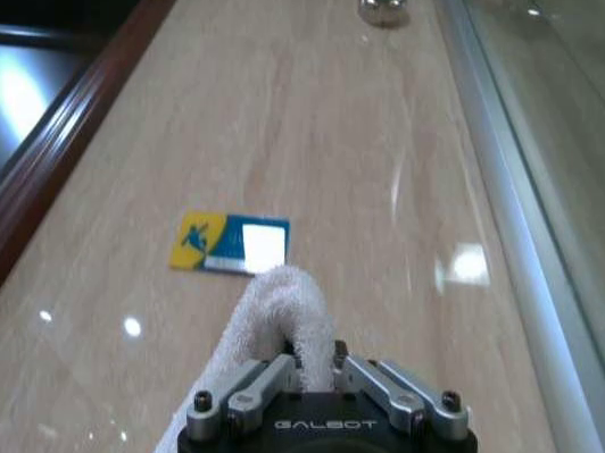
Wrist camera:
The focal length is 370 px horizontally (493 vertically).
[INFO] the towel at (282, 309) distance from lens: 19.3 centimeters
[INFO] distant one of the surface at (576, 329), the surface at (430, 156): The surface at (430, 156)
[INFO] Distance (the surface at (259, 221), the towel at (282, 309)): 22.6 centimeters
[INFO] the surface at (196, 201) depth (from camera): 42.9 centimeters
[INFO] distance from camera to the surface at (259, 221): 41.3 centimeters
